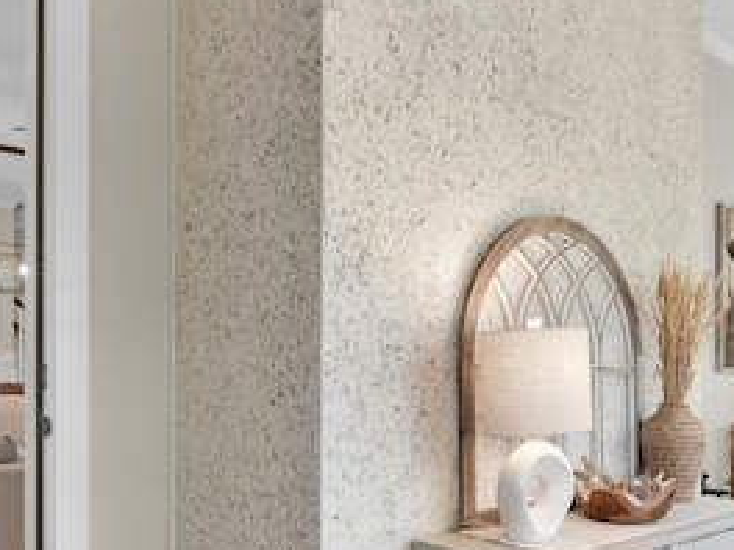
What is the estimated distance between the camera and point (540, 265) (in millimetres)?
2249

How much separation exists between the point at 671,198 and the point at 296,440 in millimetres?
1755

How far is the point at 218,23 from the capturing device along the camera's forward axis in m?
2.27

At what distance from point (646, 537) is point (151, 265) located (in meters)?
1.56

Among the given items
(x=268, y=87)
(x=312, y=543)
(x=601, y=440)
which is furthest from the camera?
(x=601, y=440)

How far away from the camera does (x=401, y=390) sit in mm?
1893

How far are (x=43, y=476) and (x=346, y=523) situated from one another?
2.95 feet

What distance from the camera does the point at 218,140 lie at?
87.8 inches

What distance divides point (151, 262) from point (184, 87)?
516 millimetres

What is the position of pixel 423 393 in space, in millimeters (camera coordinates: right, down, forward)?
(150, 307, 1941)

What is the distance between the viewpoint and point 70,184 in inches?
87.1

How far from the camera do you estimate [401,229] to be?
76.9 inches

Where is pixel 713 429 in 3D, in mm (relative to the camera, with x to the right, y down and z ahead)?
(1999, 891, 4233)

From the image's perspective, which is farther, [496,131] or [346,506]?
[496,131]

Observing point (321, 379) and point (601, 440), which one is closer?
point (321, 379)

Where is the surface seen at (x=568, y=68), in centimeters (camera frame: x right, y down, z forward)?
(63, -62, 248)

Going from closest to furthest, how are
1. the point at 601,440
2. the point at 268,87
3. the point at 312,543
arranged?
1. the point at 312,543
2. the point at 268,87
3. the point at 601,440

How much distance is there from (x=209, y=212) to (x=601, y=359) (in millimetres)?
1265

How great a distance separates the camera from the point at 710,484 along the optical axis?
4196 mm

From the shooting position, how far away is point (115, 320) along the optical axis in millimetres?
2254

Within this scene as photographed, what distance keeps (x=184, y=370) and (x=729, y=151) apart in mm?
3649

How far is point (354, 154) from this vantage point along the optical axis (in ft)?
6.14

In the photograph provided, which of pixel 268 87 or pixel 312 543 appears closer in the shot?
pixel 312 543
